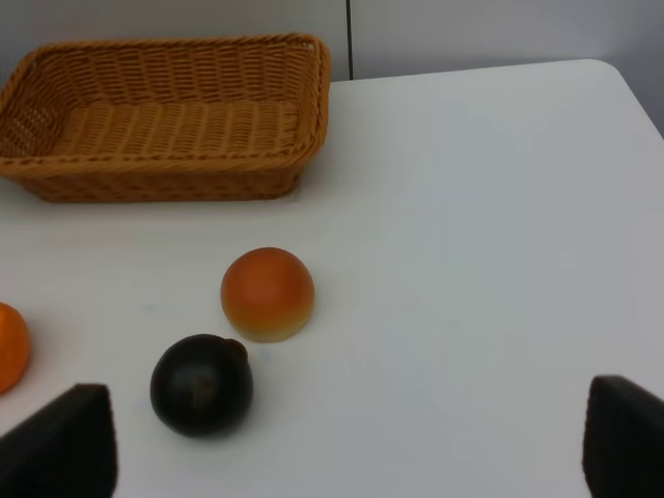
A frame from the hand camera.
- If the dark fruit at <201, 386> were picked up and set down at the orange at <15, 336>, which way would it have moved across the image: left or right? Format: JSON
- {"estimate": "left"}
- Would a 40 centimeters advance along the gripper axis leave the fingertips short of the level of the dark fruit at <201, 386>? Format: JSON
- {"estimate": false}
